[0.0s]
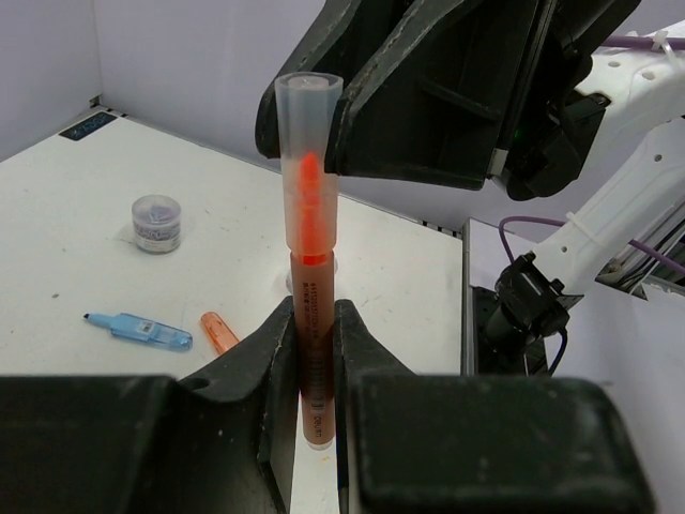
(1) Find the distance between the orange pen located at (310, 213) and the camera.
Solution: 9.5 centimetres
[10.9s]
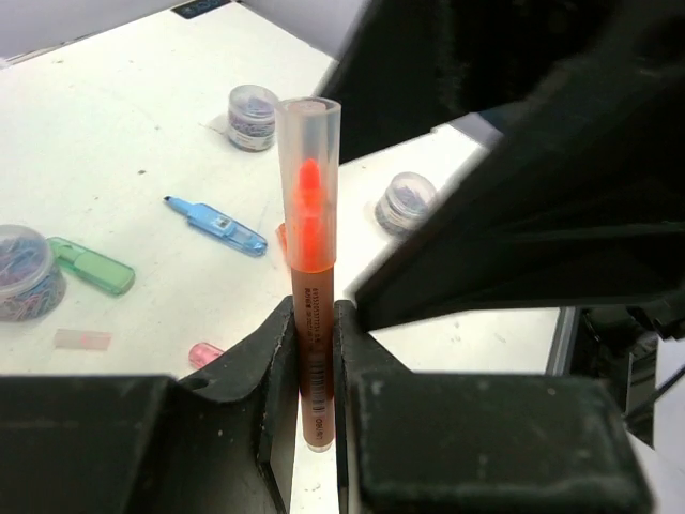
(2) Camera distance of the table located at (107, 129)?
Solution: 47.2 centimetres
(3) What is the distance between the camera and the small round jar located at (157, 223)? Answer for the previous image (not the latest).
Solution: 51.6 centimetres
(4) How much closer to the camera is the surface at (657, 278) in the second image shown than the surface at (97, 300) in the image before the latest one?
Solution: 37.5 centimetres
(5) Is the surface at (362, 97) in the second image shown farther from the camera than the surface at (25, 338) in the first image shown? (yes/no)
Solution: no
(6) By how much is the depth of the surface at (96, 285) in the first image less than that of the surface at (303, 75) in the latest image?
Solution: 14.7 centimetres
